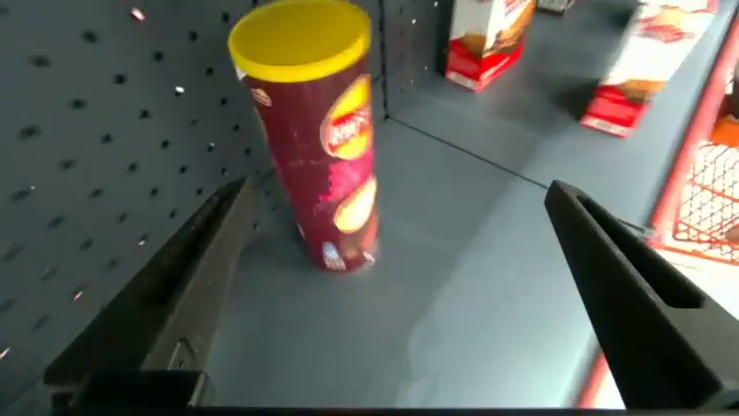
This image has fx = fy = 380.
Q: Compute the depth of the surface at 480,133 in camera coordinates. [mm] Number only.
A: 411
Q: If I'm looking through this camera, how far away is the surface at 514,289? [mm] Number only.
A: 306
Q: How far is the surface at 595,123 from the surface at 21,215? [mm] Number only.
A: 471
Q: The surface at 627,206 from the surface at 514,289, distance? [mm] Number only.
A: 146
